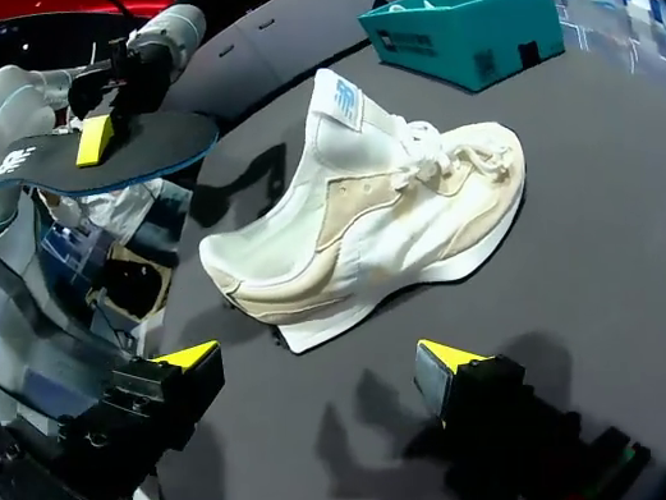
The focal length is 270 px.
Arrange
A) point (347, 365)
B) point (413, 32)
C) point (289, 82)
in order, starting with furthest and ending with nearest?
1. point (289, 82)
2. point (413, 32)
3. point (347, 365)

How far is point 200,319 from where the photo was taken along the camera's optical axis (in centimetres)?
33.3

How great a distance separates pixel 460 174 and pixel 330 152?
0.10m

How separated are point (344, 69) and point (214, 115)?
2.06m

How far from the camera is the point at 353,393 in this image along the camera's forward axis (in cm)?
19.0

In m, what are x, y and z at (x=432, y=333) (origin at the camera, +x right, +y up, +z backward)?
(0.076, -0.063, -0.190)

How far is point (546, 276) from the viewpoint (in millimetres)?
161

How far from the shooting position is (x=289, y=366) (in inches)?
9.08

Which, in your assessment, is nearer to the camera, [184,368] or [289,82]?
[184,368]

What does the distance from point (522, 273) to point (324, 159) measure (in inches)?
6.73

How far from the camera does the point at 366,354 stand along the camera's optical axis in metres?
0.20

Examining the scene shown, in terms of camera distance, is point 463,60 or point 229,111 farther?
point 229,111

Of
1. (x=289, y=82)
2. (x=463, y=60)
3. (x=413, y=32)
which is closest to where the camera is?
(x=463, y=60)

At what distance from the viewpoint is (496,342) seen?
6.30 inches

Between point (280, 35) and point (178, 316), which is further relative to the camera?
point (280, 35)

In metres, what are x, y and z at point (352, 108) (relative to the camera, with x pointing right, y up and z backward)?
(0.012, 0.080, -0.139)

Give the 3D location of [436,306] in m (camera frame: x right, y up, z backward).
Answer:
(0.082, -0.044, -0.200)

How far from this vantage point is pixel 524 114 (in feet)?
0.83

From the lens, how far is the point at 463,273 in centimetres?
19.1

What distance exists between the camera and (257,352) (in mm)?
257

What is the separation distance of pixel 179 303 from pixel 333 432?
32.7 centimetres

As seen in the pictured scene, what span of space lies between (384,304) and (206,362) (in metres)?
0.16

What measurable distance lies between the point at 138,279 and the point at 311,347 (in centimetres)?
178.8
